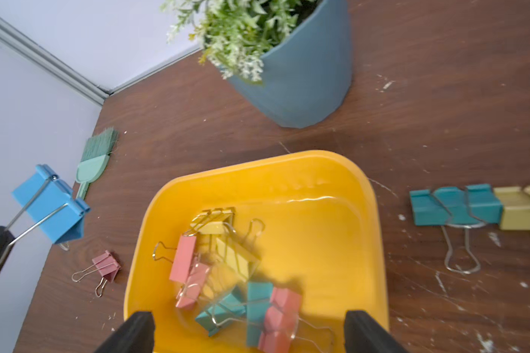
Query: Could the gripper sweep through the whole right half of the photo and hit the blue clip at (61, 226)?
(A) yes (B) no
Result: (B)
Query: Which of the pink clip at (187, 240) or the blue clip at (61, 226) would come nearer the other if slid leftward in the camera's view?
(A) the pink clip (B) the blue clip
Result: (A)
